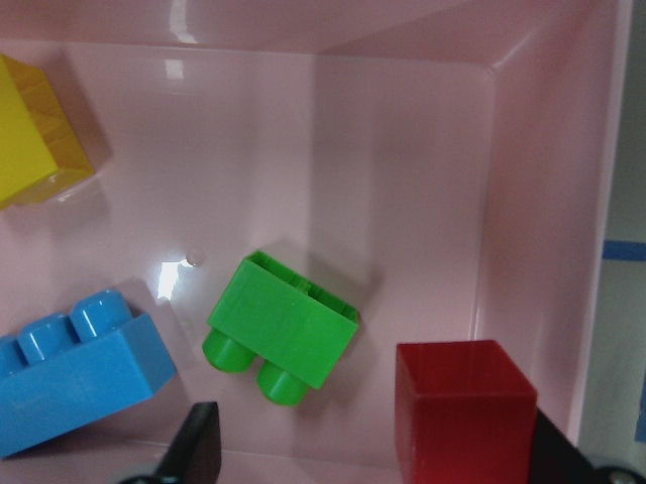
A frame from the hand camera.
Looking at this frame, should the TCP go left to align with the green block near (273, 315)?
Yep
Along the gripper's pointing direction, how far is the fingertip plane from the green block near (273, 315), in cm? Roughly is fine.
7 centimetres
